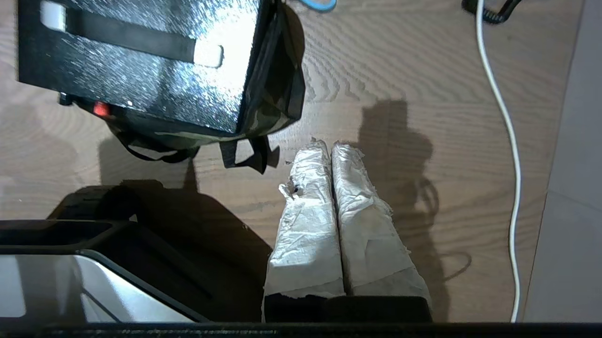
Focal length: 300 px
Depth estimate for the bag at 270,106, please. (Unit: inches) 15.5 in.
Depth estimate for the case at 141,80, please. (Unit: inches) 13.6 in.
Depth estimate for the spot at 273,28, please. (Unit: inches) 13.6 in.
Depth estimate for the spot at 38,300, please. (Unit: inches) 11.9 in.
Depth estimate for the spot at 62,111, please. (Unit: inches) 20.3 in.
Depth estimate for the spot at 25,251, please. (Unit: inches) 11.5 in.
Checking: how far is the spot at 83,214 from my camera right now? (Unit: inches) 16.6 in.
